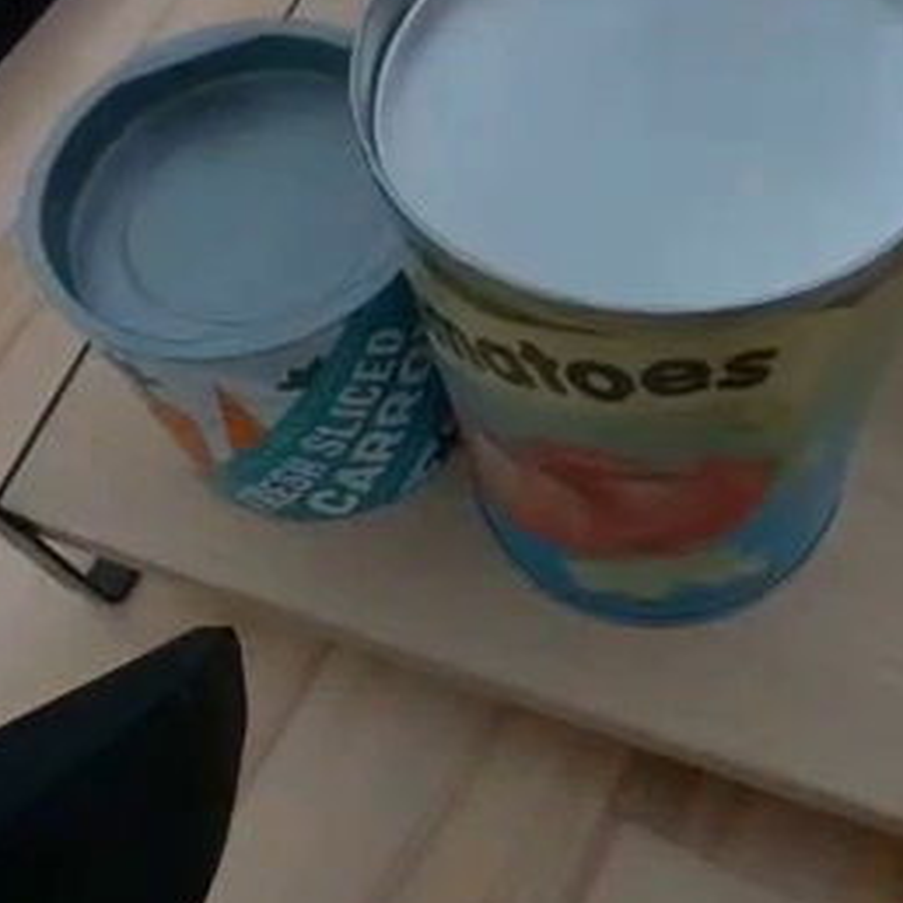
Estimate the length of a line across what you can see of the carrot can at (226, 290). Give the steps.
Actual size ≈ 8.0 cm
Endpoints: (159, 44), (289, 517)
Size in the image = sqrt((289 - 159)^2 + (517 - 44)^2) = 491 px
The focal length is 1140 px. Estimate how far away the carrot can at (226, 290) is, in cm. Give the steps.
Distance from the camera = focal length * actual size / size in the image = 1140 * 8.0 / 491 = 18.6 cm
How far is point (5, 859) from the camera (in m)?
0.07
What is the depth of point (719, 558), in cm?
17.3
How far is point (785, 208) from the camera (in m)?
0.11
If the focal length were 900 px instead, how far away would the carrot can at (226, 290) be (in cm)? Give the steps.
Distance from the camera = focal length * actual size / size in the image = 900 * 8.0 / 491 = 14.7 cm
